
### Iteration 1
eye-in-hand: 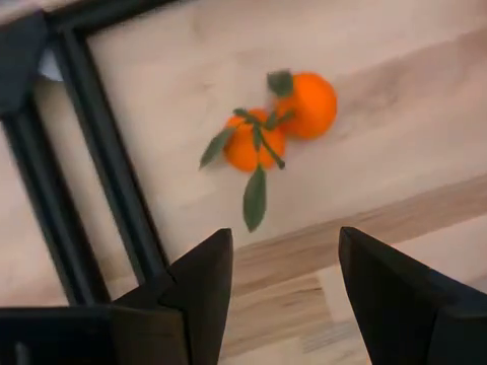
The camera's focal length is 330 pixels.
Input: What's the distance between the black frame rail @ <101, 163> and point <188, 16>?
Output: 5.0 inches
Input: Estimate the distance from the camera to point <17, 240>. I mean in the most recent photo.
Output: 10.5 inches
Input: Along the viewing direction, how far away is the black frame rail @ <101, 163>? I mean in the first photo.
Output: 9.4 inches

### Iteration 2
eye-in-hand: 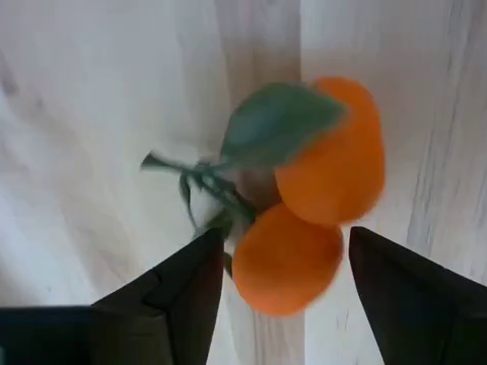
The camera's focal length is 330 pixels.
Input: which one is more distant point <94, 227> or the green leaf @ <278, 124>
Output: point <94, 227>
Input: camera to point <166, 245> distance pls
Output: 6.9 inches
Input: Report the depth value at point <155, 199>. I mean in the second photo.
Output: 6.3 inches

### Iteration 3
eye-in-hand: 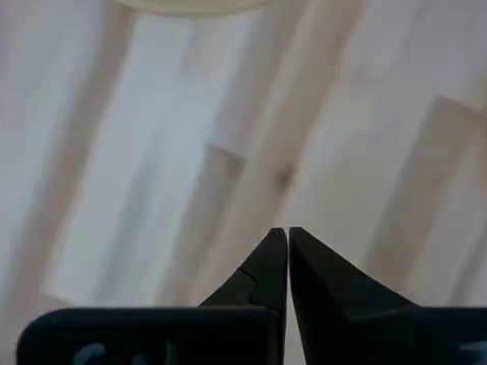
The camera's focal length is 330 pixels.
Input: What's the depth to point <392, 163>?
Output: 11.4 inches
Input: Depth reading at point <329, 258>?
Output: 3.2 inches

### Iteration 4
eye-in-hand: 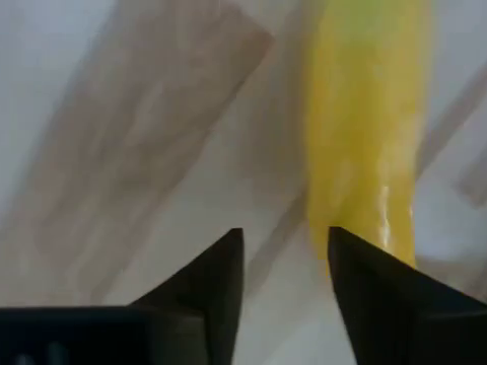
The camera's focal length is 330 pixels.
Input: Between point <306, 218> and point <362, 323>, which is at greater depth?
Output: point <306, 218>
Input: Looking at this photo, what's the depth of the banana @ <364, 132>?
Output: 4.6 inches
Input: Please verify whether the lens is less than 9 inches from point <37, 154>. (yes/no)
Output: yes
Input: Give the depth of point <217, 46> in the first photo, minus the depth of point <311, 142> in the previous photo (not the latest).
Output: -1.6 inches
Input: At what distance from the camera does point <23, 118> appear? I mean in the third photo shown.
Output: 11.7 inches
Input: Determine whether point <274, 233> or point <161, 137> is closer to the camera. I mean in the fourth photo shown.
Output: point <161, 137>
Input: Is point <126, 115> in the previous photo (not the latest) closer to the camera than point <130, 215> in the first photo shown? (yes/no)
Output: no
